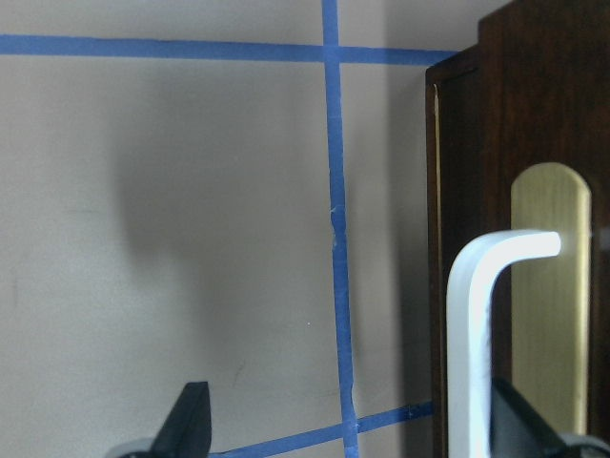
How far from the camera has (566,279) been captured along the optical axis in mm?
161

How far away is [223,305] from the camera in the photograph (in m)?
0.278

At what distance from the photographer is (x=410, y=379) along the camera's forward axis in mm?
326

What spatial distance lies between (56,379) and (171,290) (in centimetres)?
8.0

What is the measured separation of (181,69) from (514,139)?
7.06 inches

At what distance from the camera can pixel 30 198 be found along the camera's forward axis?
238mm

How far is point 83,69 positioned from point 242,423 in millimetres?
232

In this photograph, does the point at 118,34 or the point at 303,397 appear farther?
the point at 303,397

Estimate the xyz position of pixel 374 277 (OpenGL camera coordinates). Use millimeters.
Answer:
(42, -34, -306)

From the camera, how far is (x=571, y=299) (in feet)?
0.523

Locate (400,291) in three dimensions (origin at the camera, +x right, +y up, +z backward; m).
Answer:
(0.062, -0.044, -0.314)

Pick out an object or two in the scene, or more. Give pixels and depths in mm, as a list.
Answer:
- pale handle (471, 314): 146 mm

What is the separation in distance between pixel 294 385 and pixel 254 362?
34 mm

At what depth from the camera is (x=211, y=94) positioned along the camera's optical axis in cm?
25.8

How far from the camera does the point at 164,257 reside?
0.263 meters

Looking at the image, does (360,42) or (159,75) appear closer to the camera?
(159,75)

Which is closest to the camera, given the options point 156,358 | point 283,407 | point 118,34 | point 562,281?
point 562,281

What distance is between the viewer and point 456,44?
0.300 metres
